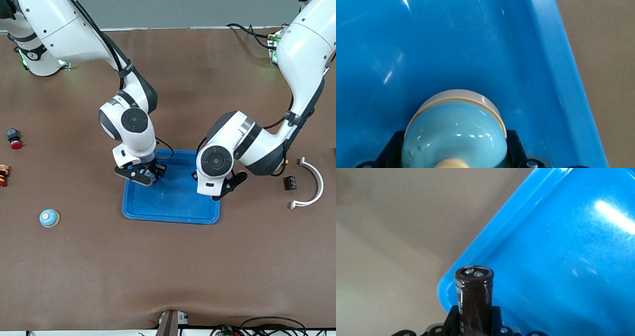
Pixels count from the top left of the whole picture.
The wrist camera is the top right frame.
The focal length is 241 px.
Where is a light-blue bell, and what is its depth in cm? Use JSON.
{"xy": [455, 152], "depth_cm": 11.1}
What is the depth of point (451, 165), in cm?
10.8
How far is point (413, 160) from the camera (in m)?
0.12
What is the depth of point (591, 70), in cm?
15.8
